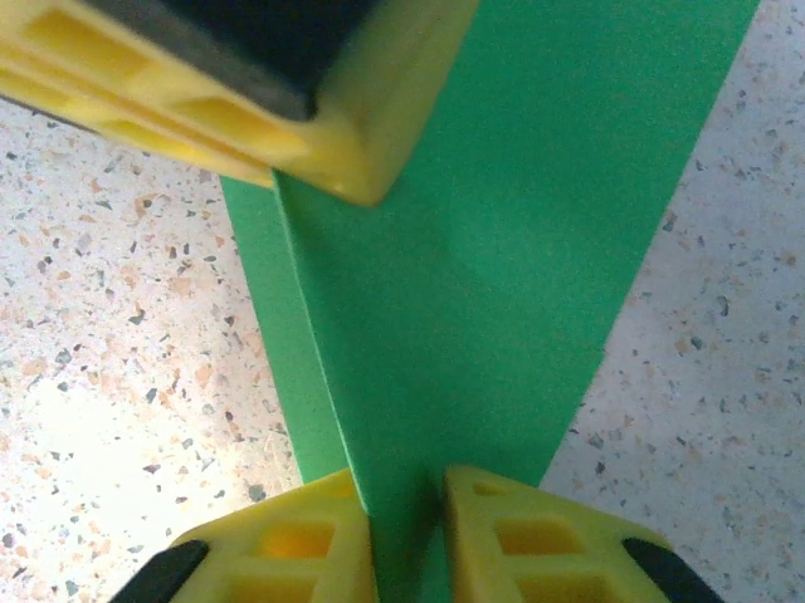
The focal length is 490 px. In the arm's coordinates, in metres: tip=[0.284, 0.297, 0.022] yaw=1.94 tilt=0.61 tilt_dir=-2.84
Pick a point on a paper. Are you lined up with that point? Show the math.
Paper: pixel (503, 253)
Going straight down, the gripper lands at: (411, 489)
Gap right in the picture ≈ 0.020 m
Gap up in the picture ≈ 0.047 m
Picture right, in the arm's axes = (cos(yaw), sin(yaw)) = (cos(1.94), sin(1.94)) = (-0.361, 0.933)
Picture up, in the arm's axes = (-sin(yaw), cos(yaw)) = (-0.933, -0.361)
Move = gap right × picture right + gap up × picture up = 0.020 × (-0.361, 0.933) + 0.047 × (-0.933, -0.361) = (-0.051, 0.002) m
Target = tip + move = (0.284, 0.297) + (-0.051, 0.002) = (0.233, 0.299) m
Length of the move = √((-0.051)² + 0.002²) = 0.051 m
Lined up (within 0.02 m)? 0.051 ≥ 0.02, so no
